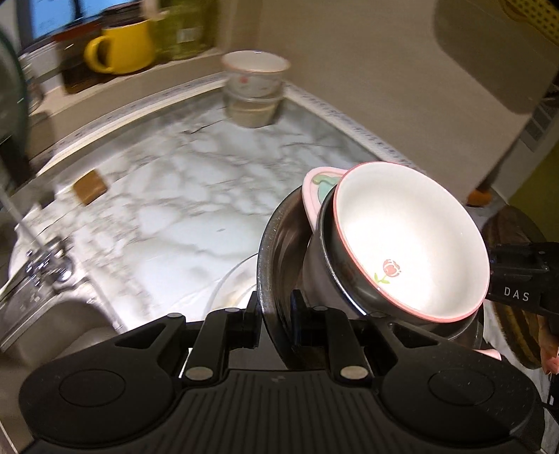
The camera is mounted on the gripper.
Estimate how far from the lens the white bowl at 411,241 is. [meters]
The depth is 0.166 meters.
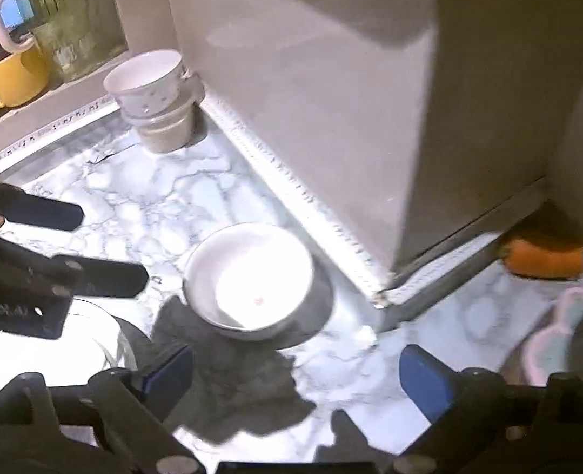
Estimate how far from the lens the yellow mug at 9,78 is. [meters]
The depth is 0.451 meters.
